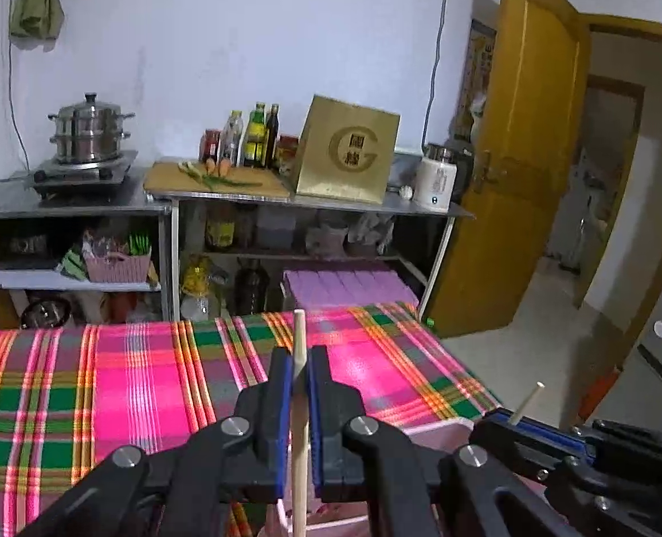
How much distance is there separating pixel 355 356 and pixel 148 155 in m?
1.173

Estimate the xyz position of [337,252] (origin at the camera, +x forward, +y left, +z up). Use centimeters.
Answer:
(150.7, -2.7, 6.7)

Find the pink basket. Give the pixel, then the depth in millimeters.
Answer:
(440,430), 223 millimeters

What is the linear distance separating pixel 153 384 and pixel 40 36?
4.533ft

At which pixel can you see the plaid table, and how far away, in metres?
[73,405], 0.286 metres

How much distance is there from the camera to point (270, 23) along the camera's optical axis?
3.674ft

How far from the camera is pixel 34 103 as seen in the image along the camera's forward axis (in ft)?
2.912

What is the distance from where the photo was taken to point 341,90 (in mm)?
1353

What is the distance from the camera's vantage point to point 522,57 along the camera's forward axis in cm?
113.7

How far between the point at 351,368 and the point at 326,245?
1.060 m

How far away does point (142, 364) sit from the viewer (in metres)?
0.374

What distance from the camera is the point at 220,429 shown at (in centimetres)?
7.5

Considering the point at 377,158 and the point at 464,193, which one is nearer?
the point at 377,158

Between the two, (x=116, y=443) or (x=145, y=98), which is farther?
(x=145, y=98)

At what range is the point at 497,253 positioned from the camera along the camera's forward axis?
161.1 cm

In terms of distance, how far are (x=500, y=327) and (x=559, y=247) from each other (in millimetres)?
1982

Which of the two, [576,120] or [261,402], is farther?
[576,120]

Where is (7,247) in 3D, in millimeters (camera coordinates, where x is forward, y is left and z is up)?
(807, 1076, 68)

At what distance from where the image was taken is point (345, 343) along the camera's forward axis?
50.4cm

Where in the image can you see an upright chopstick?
[300, 473]
